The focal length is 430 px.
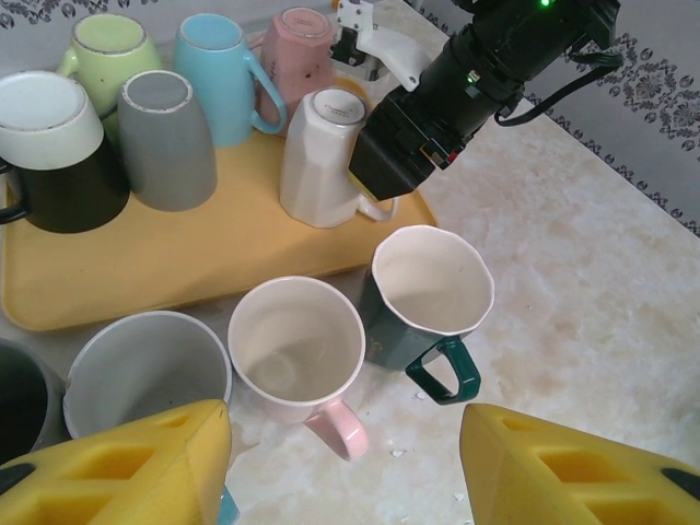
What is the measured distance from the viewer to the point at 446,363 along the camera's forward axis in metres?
0.375

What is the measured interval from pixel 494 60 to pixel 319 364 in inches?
9.07

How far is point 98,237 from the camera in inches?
14.55

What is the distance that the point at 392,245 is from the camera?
29.8 cm

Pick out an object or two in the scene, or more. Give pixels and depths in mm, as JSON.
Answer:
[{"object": "yellow tray", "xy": [132, 263], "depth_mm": 364}]

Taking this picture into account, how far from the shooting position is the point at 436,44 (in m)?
0.651

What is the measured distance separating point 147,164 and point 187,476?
33.5 cm

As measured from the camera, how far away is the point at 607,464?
0.220 ft

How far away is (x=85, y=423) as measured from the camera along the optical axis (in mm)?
219

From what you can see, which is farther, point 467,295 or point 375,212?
point 375,212

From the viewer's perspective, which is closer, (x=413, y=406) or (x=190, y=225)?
(x=413, y=406)

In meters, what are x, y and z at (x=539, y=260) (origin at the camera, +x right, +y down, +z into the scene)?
(0.212, -0.006, 0.460)

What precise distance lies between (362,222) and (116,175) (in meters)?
0.228

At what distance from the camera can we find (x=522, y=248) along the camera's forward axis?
0.464m

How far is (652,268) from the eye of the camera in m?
0.488

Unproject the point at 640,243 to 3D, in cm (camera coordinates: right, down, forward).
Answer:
(35.3, -2.7, 50.5)

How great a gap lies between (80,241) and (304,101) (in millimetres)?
224

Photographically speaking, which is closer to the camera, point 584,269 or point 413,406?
point 413,406
